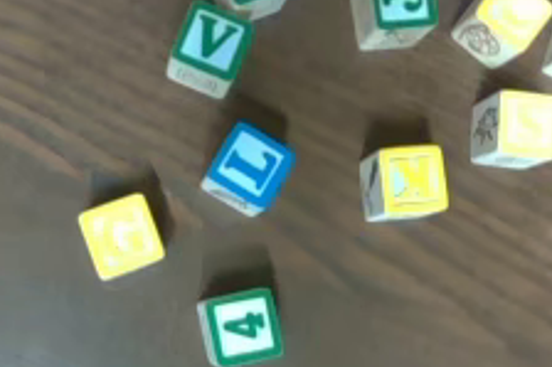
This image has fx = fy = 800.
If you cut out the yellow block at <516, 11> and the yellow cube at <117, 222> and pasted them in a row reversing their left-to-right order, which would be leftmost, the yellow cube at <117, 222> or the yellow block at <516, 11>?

the yellow block

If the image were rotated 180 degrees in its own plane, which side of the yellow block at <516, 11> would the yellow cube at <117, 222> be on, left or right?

right

